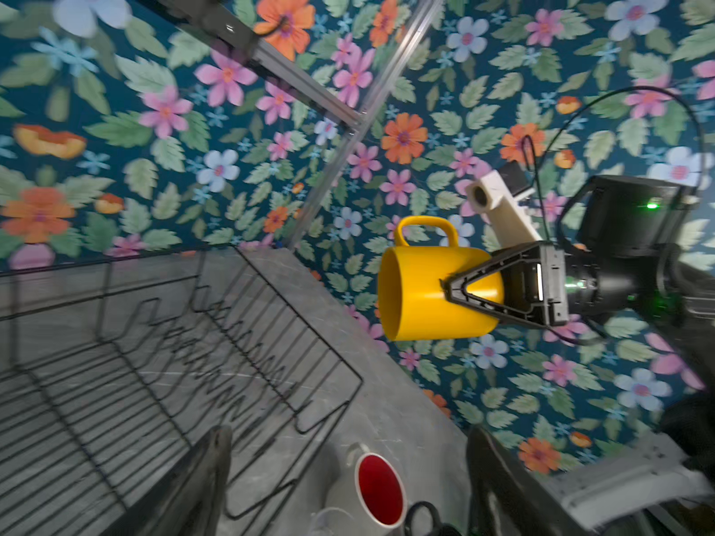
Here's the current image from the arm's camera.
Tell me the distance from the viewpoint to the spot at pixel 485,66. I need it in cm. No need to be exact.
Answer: Roughly 70 centimeters.
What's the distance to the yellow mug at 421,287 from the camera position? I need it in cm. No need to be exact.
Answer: Roughly 25 centimeters.
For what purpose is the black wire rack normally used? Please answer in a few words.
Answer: Holding or drying dishes.
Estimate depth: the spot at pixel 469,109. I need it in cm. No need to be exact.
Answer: Roughly 73 centimeters.
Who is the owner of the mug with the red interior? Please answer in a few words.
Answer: The photo cannot show that.
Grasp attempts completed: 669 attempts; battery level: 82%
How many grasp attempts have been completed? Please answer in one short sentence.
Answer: A total of 669 grasp attempts have been completed.
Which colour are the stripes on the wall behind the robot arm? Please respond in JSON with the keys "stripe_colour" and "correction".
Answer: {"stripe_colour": null, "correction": "The wall does not have stripes; it is covered in a floral pattern."}
